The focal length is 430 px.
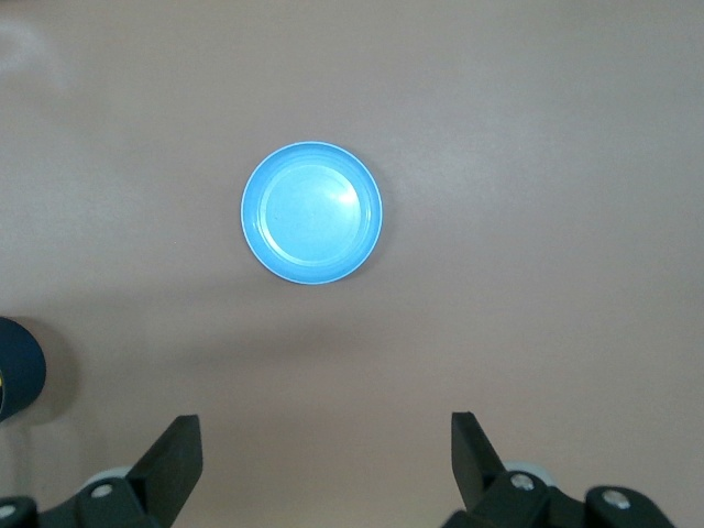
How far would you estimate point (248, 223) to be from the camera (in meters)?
0.597

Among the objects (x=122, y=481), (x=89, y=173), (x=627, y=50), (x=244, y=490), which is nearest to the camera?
(x=122, y=481)

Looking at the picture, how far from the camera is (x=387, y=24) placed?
575 millimetres

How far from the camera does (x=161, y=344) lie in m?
0.641

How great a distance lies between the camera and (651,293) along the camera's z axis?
60.4 centimetres

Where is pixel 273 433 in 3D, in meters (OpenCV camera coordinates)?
(-0.125, 0.258, 0.650)

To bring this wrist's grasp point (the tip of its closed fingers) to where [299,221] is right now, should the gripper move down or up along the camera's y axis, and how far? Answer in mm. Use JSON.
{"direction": "up", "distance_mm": 122}

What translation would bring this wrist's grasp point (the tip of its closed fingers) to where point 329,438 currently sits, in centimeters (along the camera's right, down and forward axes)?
(-2.8, 20.4, 48.4)

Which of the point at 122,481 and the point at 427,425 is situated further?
the point at 427,425

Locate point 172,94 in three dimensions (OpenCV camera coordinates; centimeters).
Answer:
(-25.7, -24.2, 59.5)

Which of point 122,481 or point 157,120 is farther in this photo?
point 157,120

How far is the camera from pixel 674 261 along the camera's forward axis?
59.8 cm

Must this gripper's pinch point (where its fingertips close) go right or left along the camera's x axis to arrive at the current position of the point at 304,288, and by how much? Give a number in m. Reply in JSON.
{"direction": "left", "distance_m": 0.063}

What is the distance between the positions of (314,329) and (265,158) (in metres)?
0.252

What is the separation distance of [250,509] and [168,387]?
23.3cm

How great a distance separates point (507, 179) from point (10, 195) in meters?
0.722

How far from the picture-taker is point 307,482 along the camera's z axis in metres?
0.658

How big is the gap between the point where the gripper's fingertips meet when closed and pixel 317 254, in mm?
453

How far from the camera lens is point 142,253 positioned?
62.5 cm

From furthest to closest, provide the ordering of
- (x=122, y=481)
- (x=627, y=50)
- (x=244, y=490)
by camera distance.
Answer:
1. (x=244, y=490)
2. (x=627, y=50)
3. (x=122, y=481)

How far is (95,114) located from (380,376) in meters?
0.560

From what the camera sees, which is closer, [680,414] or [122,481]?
[122,481]

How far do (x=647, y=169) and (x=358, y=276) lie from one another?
1.407 feet

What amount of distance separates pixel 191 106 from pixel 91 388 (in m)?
0.456

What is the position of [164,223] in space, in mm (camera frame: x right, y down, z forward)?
(-277, -61, 618)

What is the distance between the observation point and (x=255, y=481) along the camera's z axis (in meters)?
0.661

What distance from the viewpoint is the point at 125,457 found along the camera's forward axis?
0.665 meters
